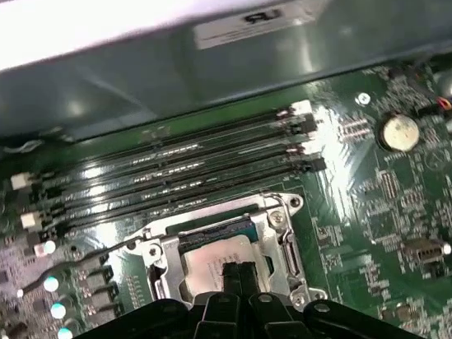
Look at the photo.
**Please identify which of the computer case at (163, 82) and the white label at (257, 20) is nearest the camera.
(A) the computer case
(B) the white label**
(B)

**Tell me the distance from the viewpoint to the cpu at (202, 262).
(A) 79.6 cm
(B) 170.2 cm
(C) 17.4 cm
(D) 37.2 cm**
(C)

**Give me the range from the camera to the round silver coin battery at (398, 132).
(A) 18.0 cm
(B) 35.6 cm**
(A)

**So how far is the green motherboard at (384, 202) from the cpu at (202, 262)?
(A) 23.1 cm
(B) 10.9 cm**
(B)

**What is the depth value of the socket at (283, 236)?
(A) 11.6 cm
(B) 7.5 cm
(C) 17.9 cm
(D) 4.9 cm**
(C)

